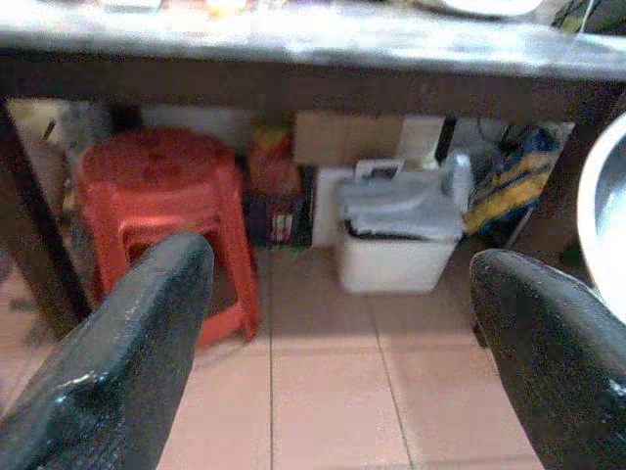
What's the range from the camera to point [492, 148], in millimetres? It's about 1166 mm away.
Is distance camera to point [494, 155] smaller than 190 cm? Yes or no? Yes.
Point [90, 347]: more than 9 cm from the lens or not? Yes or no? No.
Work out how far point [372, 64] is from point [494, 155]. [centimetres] 75.0 cm
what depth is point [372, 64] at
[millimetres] That's 534 mm.
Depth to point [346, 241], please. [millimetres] That's 1009 mm.
